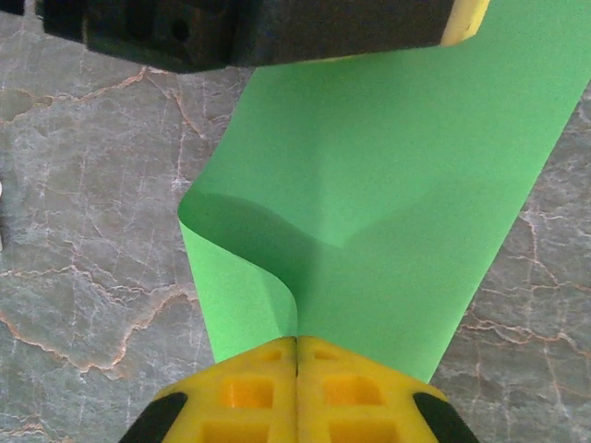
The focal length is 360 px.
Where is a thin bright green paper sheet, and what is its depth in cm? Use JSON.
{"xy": [362, 189], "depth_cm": 11.3}
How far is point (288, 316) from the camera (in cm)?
11.4
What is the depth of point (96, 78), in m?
0.159
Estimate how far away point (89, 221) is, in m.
0.153
